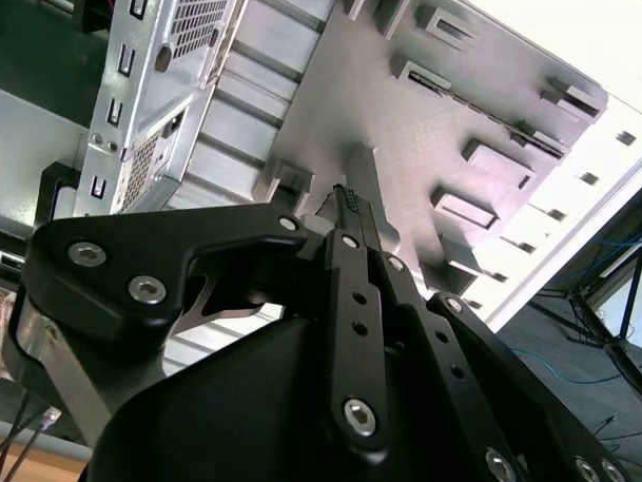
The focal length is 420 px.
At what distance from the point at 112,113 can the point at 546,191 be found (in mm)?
343

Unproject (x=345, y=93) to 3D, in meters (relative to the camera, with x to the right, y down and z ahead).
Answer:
(0.019, -0.113, 0.319)

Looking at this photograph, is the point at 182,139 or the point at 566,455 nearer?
the point at 566,455

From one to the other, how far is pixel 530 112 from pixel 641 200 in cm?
112.3

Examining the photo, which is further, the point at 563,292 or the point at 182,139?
the point at 563,292

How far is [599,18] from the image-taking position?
292 mm

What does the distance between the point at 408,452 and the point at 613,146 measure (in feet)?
1.21

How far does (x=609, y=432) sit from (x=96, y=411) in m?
2.48

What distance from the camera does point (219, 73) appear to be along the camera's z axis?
0.31 m

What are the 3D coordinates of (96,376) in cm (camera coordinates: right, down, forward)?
(-3.8, 2.3, 6.9)

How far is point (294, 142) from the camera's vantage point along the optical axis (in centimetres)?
34.2

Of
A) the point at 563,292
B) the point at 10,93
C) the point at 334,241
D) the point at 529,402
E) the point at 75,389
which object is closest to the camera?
the point at 75,389

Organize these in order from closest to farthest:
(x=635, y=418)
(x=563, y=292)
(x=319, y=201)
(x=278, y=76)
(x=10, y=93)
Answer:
(x=10, y=93), (x=278, y=76), (x=319, y=201), (x=563, y=292), (x=635, y=418)

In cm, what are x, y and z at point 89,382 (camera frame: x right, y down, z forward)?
(-3.8, 2.3, 6.8)

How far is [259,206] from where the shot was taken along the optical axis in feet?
0.40

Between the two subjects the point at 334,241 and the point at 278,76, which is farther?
the point at 278,76

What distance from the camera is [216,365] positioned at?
2.81 inches

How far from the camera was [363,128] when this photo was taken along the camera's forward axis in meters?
0.33

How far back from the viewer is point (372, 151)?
340 millimetres

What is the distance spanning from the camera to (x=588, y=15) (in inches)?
11.45

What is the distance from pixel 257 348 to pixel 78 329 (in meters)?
0.03

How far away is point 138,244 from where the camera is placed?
0.09 meters

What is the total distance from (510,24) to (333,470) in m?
0.33
